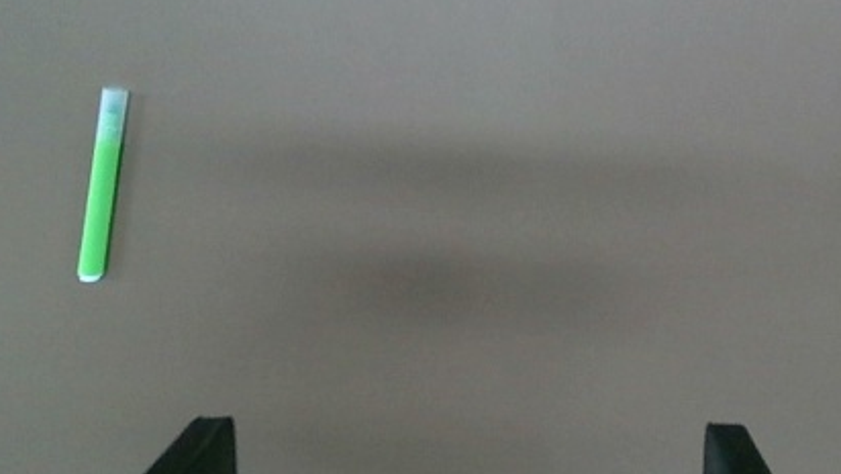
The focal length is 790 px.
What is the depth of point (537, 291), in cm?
56.9
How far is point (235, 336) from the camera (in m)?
0.560
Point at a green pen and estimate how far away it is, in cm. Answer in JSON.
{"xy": [101, 197], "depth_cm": 53.1}
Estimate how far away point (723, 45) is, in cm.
53.4
